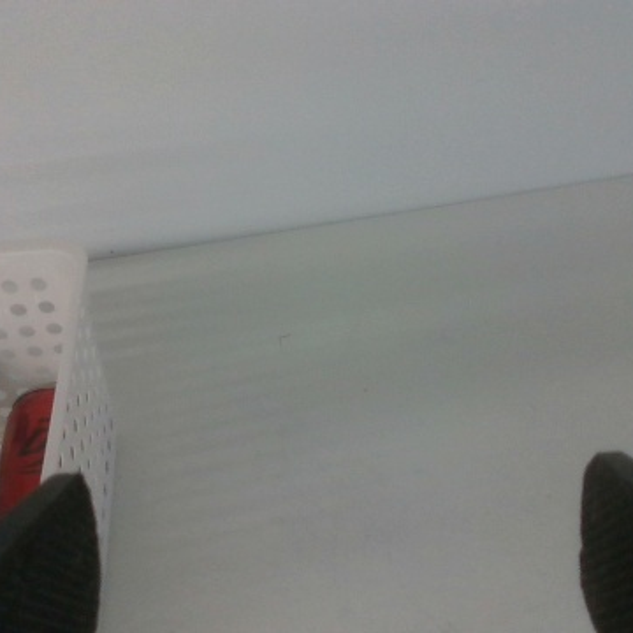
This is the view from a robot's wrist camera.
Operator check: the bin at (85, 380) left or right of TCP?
Left
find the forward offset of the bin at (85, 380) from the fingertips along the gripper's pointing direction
25.1cm
